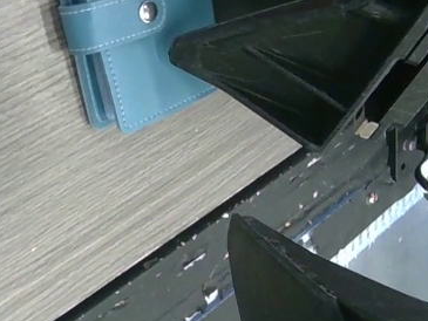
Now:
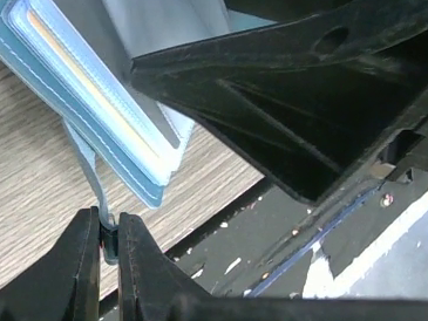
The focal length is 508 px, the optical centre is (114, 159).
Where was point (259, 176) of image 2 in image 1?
[258, 173]
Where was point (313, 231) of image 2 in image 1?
[304, 223]
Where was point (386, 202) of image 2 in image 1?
[371, 200]
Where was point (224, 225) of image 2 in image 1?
[225, 215]
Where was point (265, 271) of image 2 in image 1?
hidden
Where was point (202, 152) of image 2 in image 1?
[209, 152]
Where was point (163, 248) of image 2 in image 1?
[172, 234]
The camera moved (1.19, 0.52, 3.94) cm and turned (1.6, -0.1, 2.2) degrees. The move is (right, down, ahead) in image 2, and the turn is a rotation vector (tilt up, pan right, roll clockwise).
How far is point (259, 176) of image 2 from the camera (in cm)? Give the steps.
Same point in image 1: (258, 173)
Lens distortion: small
Corrected for the turn = (258, 173) rotated by (-1.6, 0.1, -2.2) degrees = (260, 182)
Disparity in y = 182 − 176 = 6 px, too small to triangulate
Estimated depth ≈ 29.9 cm
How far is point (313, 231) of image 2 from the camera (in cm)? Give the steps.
Same point in image 1: (304, 223)
Lens distortion: small
Corrected for the turn = (304, 223) rotated by (-1.6, 0.1, -2.2) degrees = (308, 230)
Disparity in x = 308 − 313 = -5 px, too small to triangulate
Estimated depth ≈ 34.4 cm
